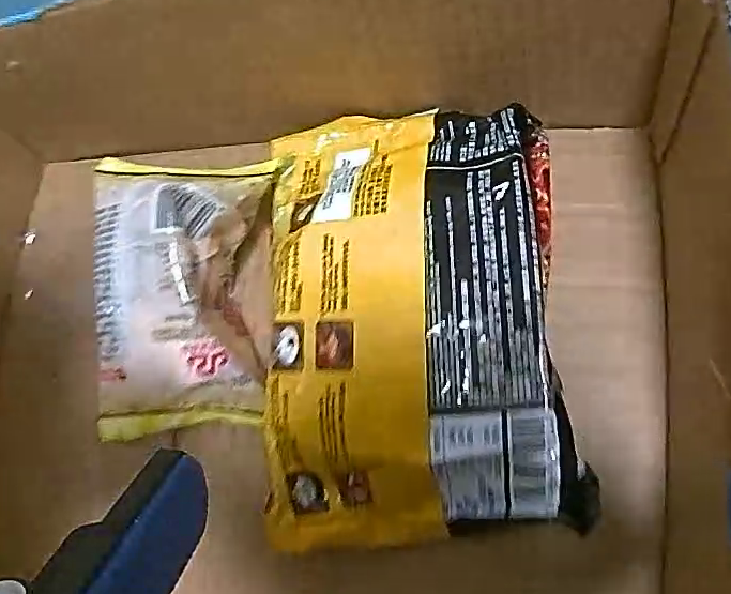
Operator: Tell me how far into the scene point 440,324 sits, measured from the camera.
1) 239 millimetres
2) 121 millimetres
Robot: 1)
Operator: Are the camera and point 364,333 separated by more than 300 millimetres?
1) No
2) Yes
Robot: 1)
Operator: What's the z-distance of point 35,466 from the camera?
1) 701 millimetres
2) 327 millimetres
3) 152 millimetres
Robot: 2)
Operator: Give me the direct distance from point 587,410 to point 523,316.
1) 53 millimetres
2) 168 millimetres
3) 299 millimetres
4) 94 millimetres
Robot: 1)
